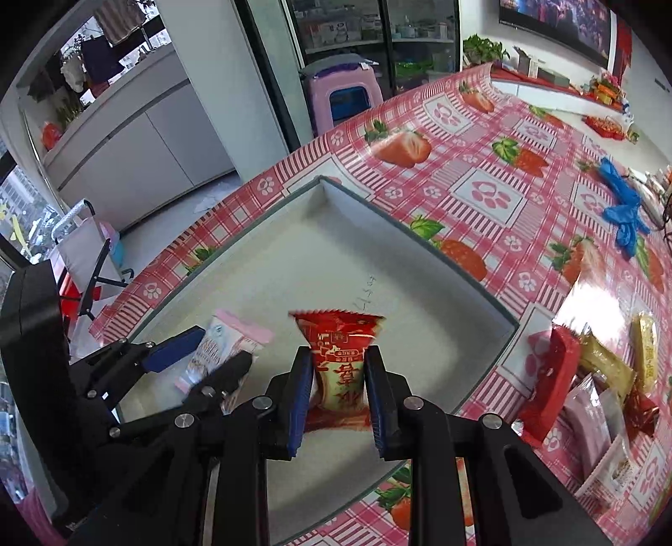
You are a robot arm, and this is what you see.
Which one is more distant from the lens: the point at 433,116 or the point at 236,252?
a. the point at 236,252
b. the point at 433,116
b.
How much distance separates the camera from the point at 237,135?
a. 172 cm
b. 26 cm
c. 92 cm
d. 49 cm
c.
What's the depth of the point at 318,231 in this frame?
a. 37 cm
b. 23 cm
b.
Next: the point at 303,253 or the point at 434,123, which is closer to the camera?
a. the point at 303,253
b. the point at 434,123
a.
